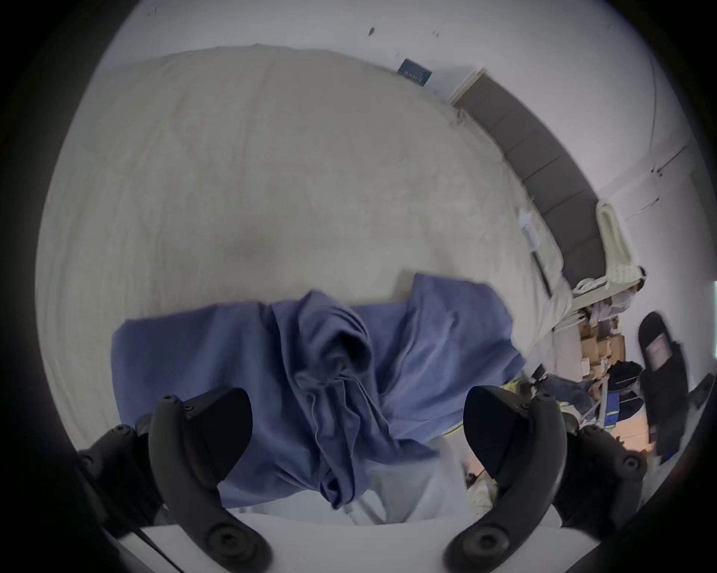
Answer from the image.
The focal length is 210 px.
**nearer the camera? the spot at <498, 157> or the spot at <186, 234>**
the spot at <186, 234>

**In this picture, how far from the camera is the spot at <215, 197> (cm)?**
16.3 centimetres

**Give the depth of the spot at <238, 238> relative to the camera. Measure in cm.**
16.5 centimetres

